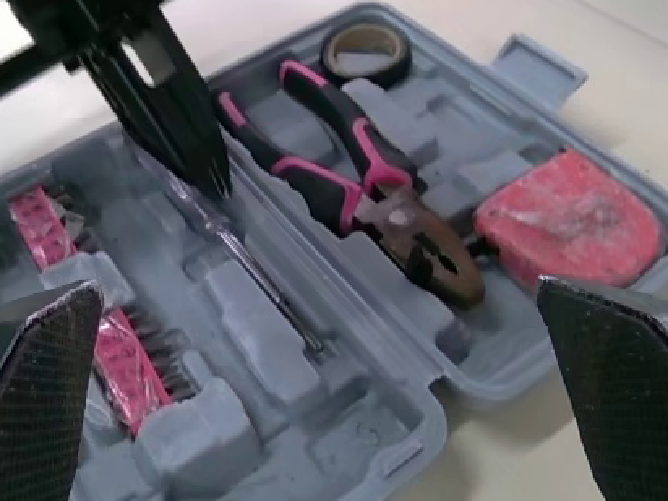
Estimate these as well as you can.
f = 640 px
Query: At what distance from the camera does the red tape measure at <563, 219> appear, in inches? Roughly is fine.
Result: 9
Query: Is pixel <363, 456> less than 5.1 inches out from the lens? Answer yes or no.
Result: no
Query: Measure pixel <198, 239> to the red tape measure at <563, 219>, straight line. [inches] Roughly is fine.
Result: 6
